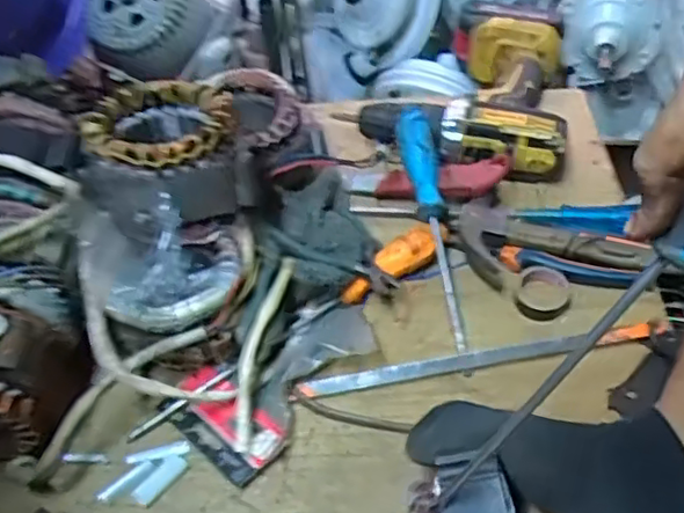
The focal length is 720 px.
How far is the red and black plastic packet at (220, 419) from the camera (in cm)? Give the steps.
Edge pixels: (192, 372), (277, 457)
Real size across the line of sight ~ 8.9 cm
Apparent size = sqrt((277 - 192)**2 + (457 - 372)**2) = 120 px
Depth = focal length * real size / apparent size = 720 * 8.9 / 120 = 53.4 cm
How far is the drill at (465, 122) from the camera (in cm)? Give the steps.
Edge pixels: (331, 117), (563, 117)
Real size across the line of sight ~ 23.1 cm
Apparent size = 563 - 331 = 232 px
Depth = focal length * real size / apparent size = 720 * 23.1 / 232 = 71.7 cm
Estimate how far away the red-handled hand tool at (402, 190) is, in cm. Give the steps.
Edge pixels: (349, 191), (508, 171)
Real size across the line of sight ~ 14.4 cm
Apparent size = sqrt((508 - 349)**2 + (191 - 171)**2) = 160 px
Depth = focal length * real size / apparent size = 720 * 14.4 / 160 = 64.8 cm
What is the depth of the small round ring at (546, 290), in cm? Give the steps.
Edge pixels: (513, 294), (571, 294)
Real size across the line of sight ~ 4.9 cm
Apparent size = 571 - 513 = 58 px
Depth = focal length * real size / apparent size = 720 * 4.9 / 58 = 60.8 cm
